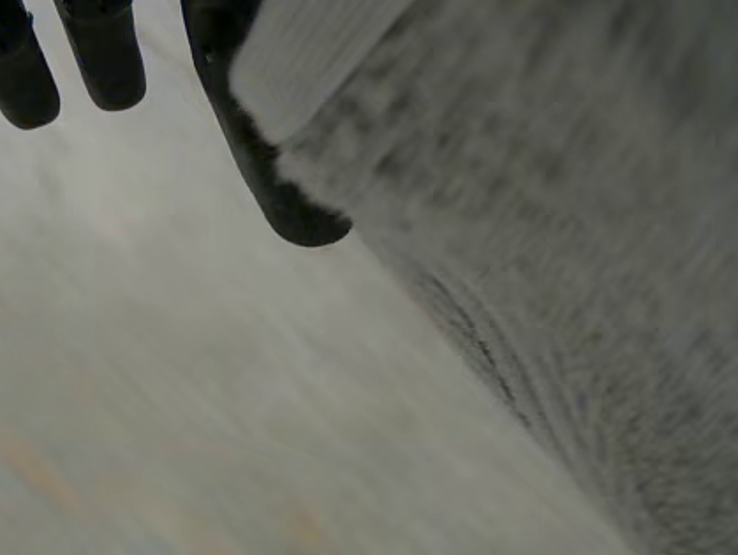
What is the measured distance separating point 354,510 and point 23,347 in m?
0.286

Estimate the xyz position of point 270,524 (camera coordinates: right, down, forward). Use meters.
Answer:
(-0.072, 0.180, 0.492)

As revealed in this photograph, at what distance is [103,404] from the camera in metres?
0.514

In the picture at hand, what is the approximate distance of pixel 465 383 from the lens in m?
0.539

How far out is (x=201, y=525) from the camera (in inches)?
19.22

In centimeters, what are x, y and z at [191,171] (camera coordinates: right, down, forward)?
(-15.3, -9.1, 58.9)

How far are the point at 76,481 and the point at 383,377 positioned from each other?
0.243 meters

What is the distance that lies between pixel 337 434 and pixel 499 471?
124 mm

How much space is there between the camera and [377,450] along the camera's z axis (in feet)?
1.695

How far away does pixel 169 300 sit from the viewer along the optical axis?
547mm

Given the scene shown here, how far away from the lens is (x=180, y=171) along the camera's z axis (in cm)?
58.8

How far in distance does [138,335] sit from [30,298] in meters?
0.094

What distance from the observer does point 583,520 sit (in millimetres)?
507

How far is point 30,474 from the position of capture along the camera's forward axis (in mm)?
491

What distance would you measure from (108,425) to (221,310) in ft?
0.403

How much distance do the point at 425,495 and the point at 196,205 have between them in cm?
29.9

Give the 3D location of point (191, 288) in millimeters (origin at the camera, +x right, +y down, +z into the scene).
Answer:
(-144, 9, 552)

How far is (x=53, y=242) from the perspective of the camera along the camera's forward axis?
556 millimetres
